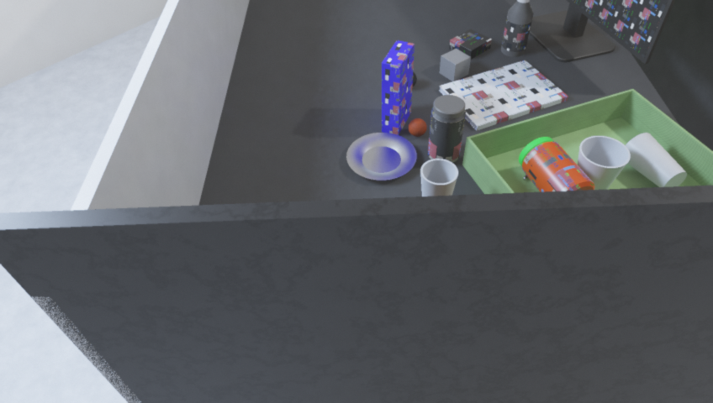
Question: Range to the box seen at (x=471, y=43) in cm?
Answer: 135.6 centimeters from the camera.

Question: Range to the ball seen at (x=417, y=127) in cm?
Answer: 113.1 centimeters from the camera.

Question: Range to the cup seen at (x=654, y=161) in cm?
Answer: 99.8 centimeters from the camera.

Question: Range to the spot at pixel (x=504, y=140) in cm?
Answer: 108.3 centimeters from the camera.

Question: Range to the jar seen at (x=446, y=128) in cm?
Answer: 102.0 centimeters from the camera.

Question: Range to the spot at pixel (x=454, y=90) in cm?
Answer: 124.9 centimeters from the camera.

